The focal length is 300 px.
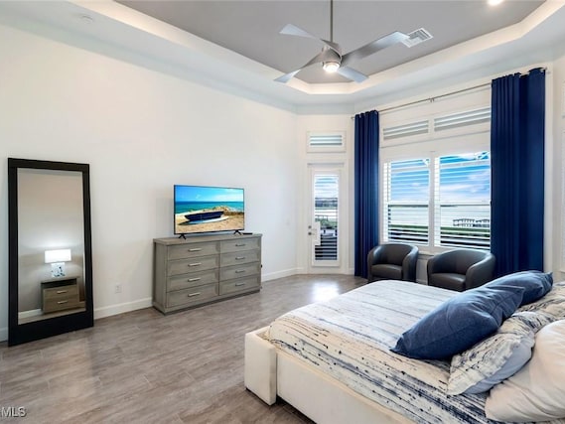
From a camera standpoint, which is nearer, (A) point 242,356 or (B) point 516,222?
(A) point 242,356

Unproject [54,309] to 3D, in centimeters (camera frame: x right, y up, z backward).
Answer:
(-253, -108, -323)

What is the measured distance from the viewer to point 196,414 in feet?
6.64

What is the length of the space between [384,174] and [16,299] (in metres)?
5.62

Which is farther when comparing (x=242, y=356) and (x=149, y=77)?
(x=149, y=77)

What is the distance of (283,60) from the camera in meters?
4.59

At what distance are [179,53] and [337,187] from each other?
3677 millimetres

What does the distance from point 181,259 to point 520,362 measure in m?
3.54

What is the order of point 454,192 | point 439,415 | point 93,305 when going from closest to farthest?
point 439,415 < point 93,305 < point 454,192

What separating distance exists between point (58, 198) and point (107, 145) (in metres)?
0.86

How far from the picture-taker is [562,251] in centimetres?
380

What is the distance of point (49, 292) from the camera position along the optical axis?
3.23 meters

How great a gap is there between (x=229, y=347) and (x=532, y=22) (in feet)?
16.3

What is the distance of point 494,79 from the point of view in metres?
4.26

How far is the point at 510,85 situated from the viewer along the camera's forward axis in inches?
161

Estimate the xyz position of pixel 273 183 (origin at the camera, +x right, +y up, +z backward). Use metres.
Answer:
(-0.18, 0.55, -5.73)

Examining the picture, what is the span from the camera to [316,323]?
209 cm

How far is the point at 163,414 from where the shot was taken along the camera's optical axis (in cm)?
201

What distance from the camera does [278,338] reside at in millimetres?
2152

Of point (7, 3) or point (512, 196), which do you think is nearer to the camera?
point (7, 3)

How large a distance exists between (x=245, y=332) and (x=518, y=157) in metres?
4.20

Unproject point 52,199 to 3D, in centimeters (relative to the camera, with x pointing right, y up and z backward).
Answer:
(-257, 14, -326)

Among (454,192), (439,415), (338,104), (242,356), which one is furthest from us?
(338,104)
